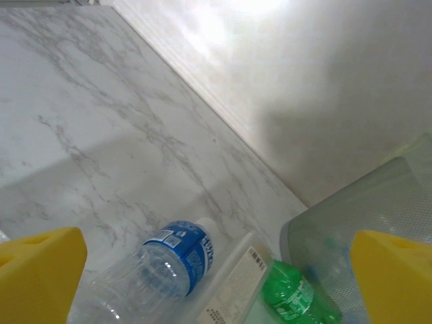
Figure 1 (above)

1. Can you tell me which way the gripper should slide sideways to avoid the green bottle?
Left.
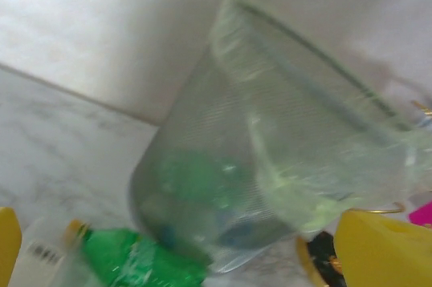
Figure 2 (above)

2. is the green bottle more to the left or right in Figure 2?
Left.
